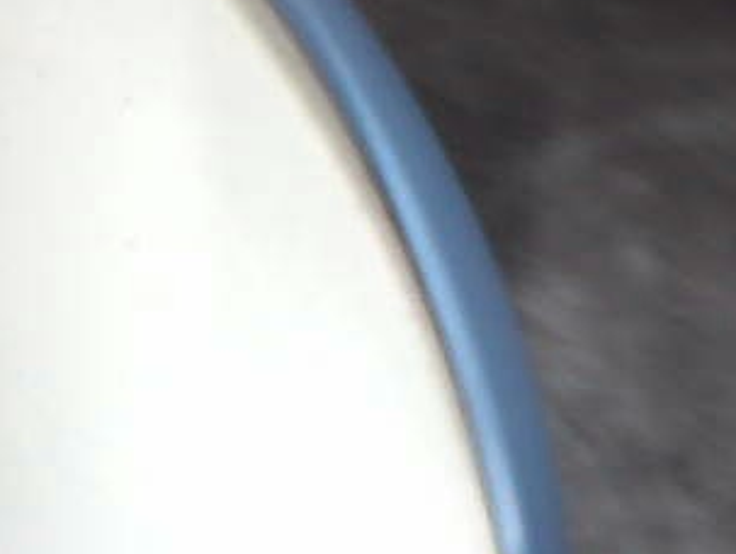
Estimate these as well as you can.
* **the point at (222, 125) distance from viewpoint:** 136 millimeters
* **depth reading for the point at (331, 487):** 147 millimeters
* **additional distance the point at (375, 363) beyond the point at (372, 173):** 33 millimeters
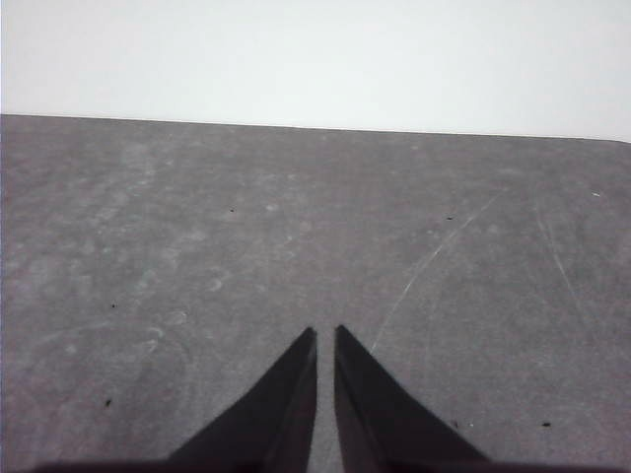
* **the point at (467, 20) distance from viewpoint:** 613 millimeters
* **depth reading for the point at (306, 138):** 667 millimeters
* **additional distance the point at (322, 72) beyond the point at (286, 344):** 355 millimeters
